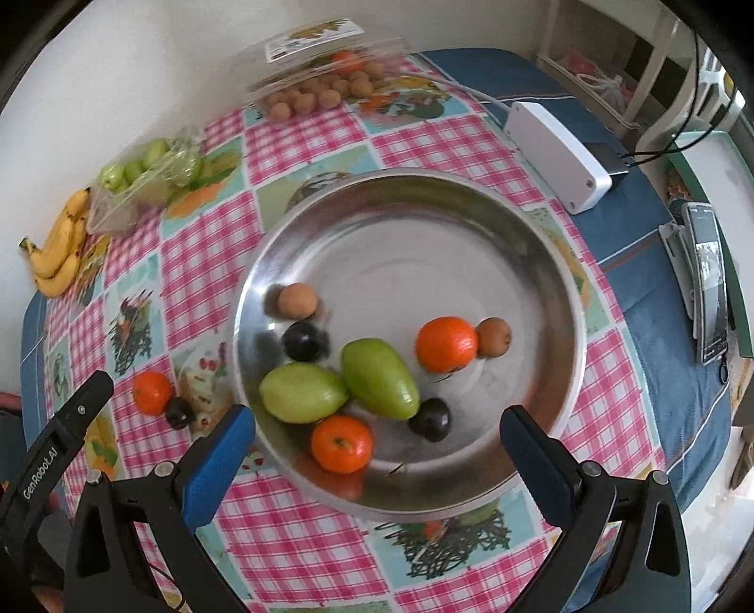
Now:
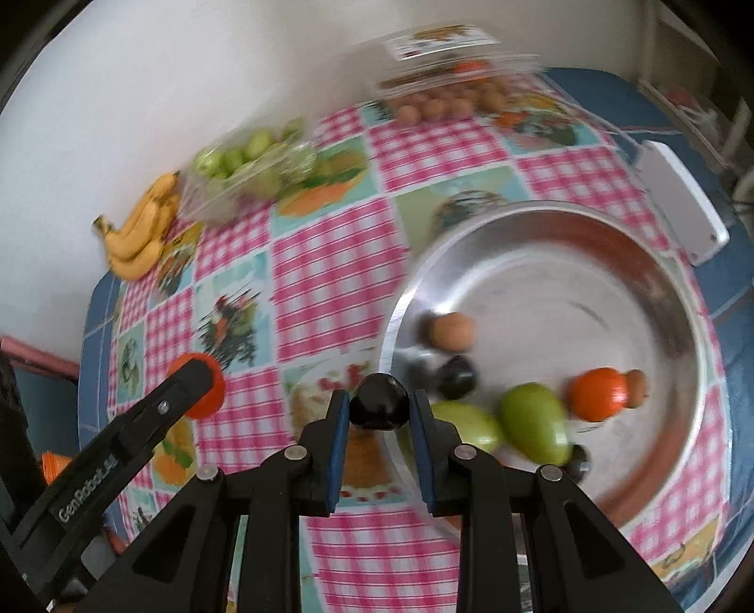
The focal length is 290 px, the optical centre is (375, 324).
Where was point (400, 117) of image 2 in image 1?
[273, 115]
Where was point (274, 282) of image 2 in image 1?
[163, 279]
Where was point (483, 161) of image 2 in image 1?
[341, 144]
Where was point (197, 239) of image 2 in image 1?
[106, 250]
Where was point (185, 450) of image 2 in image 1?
[110, 447]
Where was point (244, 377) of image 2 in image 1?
[145, 369]
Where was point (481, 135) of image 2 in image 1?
[344, 120]
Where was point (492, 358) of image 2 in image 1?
[338, 321]
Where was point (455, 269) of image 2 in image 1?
[297, 244]
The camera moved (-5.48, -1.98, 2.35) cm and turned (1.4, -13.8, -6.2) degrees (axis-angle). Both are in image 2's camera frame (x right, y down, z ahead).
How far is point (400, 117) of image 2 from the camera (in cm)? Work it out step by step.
Match in image 1: (273, 115)
Lens distortion: too large to triangulate
Depth ≈ 25.6 cm
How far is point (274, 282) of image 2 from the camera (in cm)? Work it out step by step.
Match in image 1: (163, 279)
Lens distortion: too large to triangulate
Depth ≈ 25.8 cm
